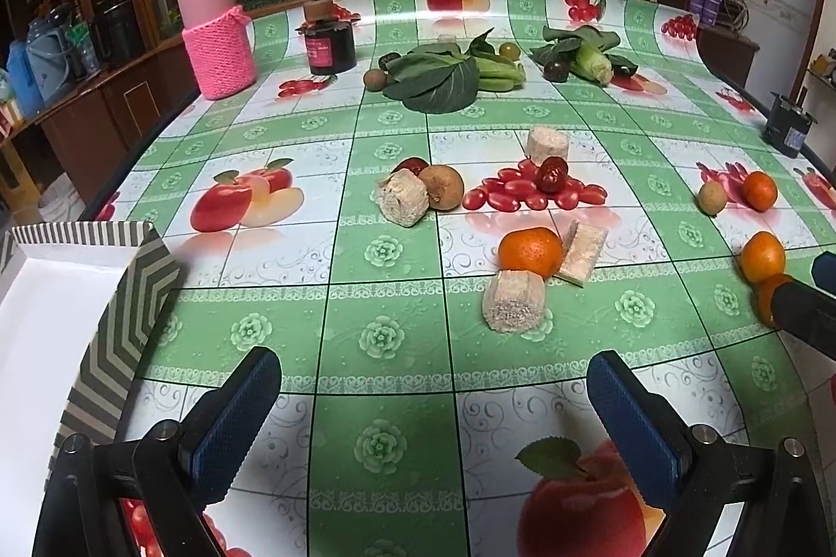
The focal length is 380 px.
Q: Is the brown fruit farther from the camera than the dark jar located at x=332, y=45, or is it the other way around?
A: The dark jar is the farther one.
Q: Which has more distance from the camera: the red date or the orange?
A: the red date
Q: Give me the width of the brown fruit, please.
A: Somewhere near 2.2 cm.
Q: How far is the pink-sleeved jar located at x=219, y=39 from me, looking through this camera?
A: Roughly 32.1 cm from the viewpoint.
